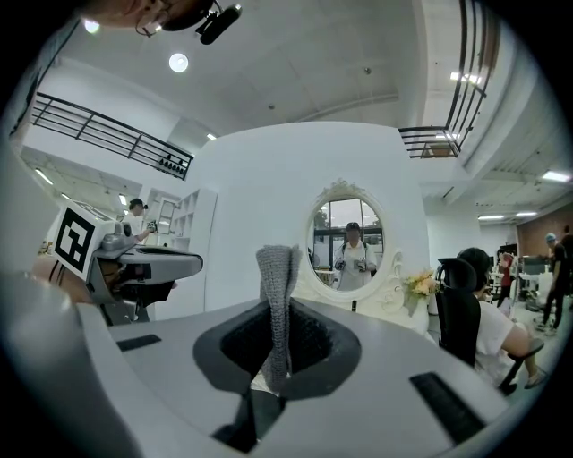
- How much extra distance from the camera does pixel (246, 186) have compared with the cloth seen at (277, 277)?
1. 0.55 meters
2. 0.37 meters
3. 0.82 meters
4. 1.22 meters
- 4.
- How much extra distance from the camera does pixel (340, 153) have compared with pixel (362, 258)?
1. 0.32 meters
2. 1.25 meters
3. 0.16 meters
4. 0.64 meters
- 3.
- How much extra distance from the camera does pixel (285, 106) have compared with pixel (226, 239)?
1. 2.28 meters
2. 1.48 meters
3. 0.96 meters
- 1.
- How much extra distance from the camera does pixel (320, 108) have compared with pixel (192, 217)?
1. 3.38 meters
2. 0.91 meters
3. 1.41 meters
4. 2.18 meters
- 4.
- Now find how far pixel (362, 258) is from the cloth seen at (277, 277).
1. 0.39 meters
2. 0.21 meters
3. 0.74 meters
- 3.
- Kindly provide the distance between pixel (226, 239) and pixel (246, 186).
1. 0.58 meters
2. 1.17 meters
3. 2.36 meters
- 1.
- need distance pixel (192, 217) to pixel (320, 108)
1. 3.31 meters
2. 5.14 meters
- 2.
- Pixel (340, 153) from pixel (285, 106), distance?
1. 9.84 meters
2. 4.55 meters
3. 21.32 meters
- 2.
